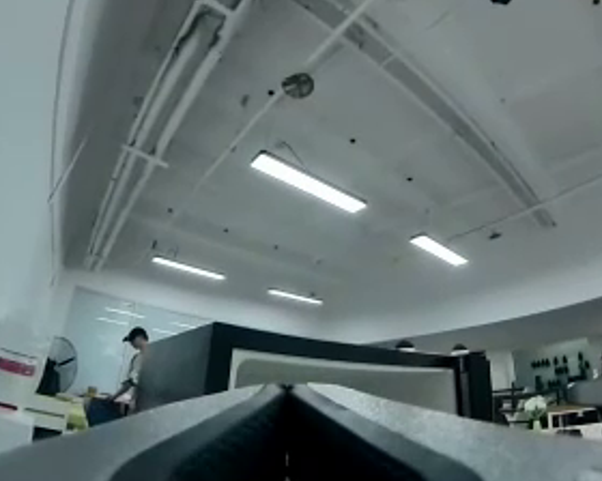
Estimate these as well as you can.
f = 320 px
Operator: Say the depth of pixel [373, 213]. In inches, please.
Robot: 187.0 inches
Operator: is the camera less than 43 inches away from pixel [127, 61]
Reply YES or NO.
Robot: NO
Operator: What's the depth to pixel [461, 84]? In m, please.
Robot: 2.543 metres
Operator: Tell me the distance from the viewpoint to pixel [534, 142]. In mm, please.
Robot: 3048 millimetres
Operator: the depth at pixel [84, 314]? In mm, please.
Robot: 4406 millimetres
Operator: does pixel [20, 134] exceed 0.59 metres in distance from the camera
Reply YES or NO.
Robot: YES
